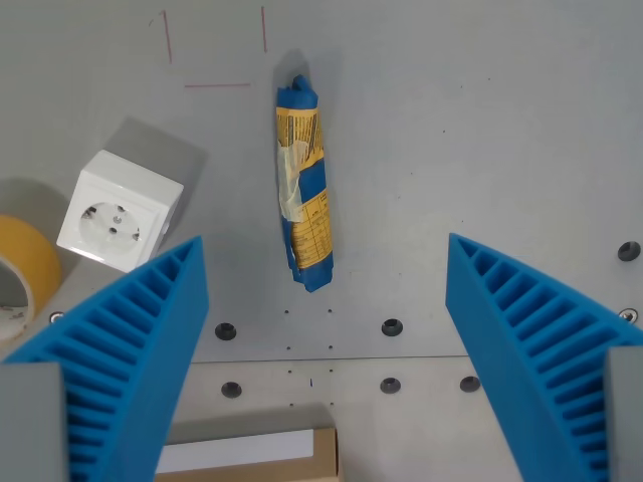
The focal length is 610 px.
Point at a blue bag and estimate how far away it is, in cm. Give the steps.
Location: (304, 186)
Opposite edges: (292, 79), (312, 291)
Span in the image = sqrt((312 - 292)^2 + (291 - 79)^2) = 213 px
Actual span: about 15.5 cm
Depth = focal length * actual span / span in the image = 610 * 15.5 / 213 = 44.4 cm
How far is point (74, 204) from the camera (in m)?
0.416
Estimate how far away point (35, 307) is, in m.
0.449
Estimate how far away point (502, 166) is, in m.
0.453
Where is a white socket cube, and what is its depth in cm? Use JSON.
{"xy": [121, 211], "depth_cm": 43.0}
